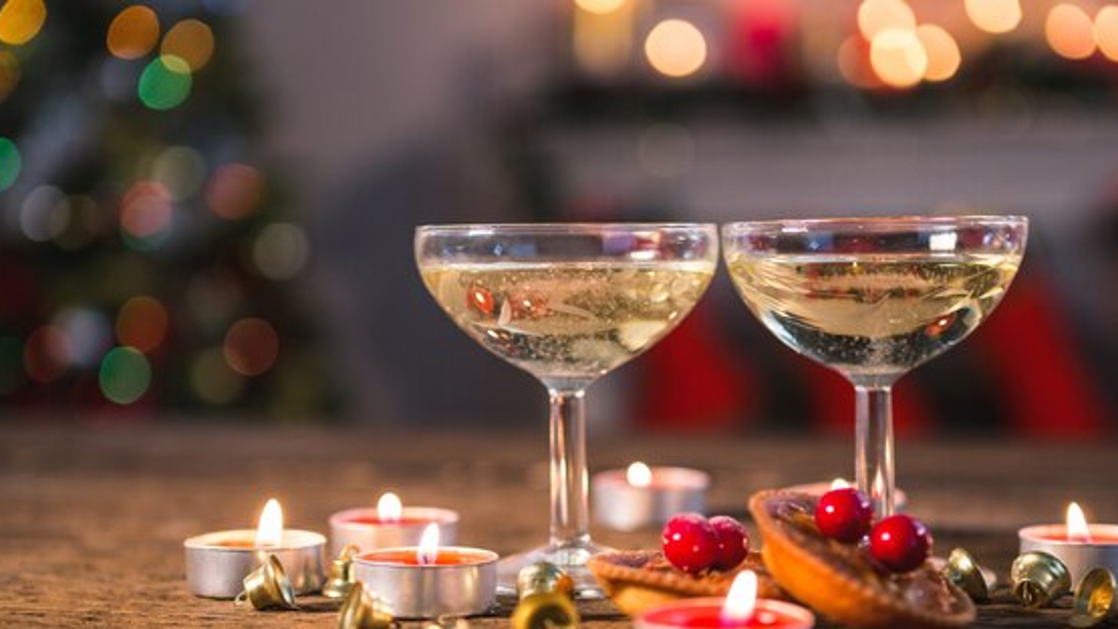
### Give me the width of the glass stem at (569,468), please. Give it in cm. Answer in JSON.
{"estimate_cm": 1.1}

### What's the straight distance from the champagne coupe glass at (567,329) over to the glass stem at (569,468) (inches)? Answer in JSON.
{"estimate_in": 1.9}

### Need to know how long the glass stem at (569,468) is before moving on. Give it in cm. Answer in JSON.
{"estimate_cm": 4.8}

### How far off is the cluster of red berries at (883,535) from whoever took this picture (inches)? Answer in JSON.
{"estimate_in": 24.6}

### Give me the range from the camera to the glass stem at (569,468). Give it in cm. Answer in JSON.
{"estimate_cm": 75.6}

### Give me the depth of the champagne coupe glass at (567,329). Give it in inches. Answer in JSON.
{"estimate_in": 28.9}

